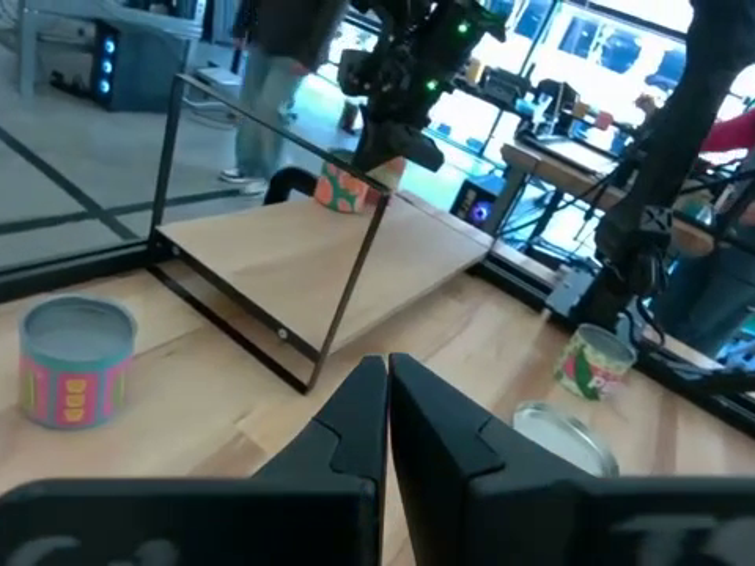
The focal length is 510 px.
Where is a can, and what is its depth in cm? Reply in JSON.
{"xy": [76, 329], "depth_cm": 31.4}
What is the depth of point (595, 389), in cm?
53.8
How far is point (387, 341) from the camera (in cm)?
51.2
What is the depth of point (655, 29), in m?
3.455
